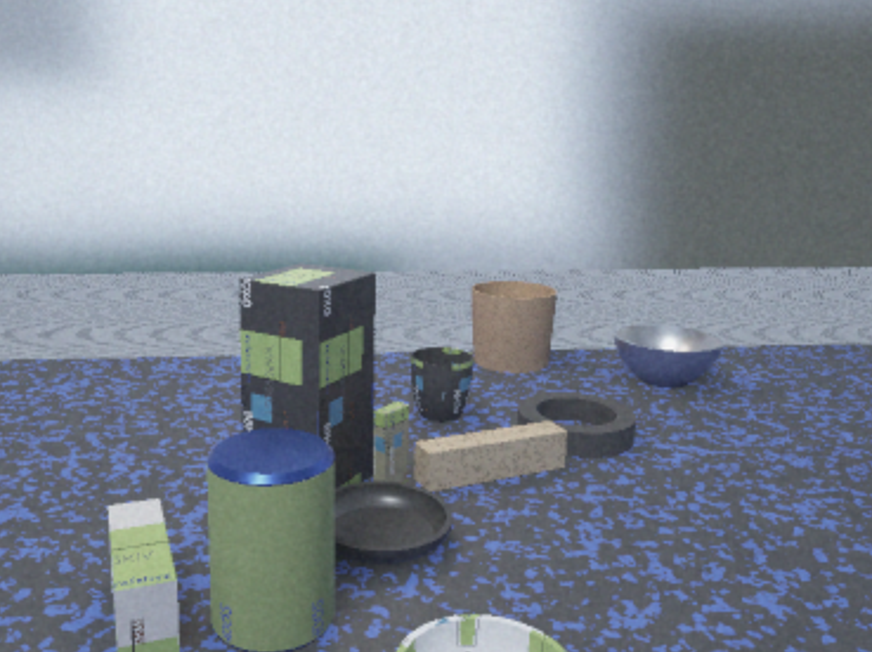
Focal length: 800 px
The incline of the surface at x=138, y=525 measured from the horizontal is 0°.
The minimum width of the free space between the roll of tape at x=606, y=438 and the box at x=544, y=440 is 10 mm.
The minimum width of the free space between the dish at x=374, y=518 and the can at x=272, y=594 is 30 mm.
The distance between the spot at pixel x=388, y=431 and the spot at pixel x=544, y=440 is 145 mm.
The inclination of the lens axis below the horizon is 15°.
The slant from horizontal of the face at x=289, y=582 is 90°.
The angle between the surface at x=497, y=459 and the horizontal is 90°.
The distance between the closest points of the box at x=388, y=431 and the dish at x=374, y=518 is 15 mm.
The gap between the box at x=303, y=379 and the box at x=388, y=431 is 14 mm.
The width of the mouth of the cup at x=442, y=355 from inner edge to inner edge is 61 mm.
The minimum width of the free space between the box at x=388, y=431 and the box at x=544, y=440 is 8 mm.
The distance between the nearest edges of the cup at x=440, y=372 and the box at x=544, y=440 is 97 mm.
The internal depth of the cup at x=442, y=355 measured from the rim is 56 mm.
